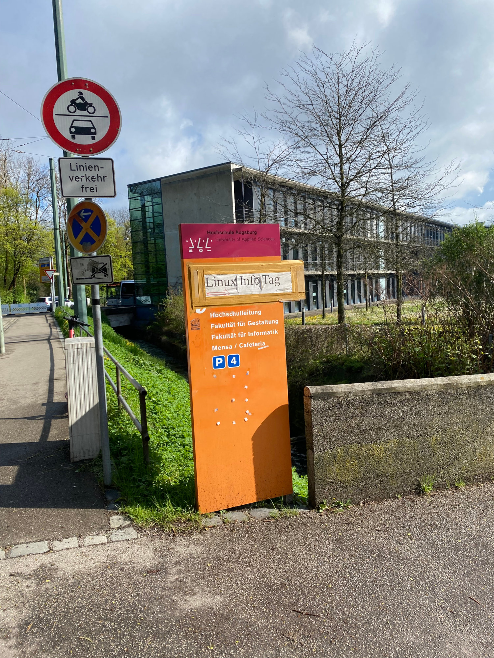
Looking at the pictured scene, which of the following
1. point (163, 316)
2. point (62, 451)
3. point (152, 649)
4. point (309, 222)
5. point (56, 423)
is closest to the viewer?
point (152, 649)

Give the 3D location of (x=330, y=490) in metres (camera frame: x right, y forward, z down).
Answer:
(0.70, 4.18, 1.34)

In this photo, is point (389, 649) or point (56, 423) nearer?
point (389, 649)

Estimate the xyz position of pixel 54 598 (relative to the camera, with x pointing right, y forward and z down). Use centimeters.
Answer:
(-116, 304, 163)

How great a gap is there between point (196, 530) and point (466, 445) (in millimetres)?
2520

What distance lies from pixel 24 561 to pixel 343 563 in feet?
7.22

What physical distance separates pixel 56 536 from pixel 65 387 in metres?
5.50

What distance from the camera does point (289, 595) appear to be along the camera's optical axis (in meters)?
3.04

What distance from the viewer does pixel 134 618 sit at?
2.83 metres

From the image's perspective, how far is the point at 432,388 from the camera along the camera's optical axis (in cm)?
441

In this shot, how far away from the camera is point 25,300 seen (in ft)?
177

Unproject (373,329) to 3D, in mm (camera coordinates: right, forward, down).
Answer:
(2017, 8008, 13)

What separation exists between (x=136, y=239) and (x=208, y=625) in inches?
1702

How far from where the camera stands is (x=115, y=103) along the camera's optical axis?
4.64 m

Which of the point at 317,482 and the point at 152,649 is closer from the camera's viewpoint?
the point at 152,649

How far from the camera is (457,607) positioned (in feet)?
9.63

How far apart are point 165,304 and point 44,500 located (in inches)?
968

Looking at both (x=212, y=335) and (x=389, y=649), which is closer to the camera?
(x=389, y=649)

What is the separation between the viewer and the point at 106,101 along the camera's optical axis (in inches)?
182

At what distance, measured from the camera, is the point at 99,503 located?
4.38 meters

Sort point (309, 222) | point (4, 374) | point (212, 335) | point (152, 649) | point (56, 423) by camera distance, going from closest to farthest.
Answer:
point (152, 649), point (212, 335), point (56, 423), point (4, 374), point (309, 222)

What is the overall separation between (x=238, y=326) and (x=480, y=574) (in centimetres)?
244

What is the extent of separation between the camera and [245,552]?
356cm
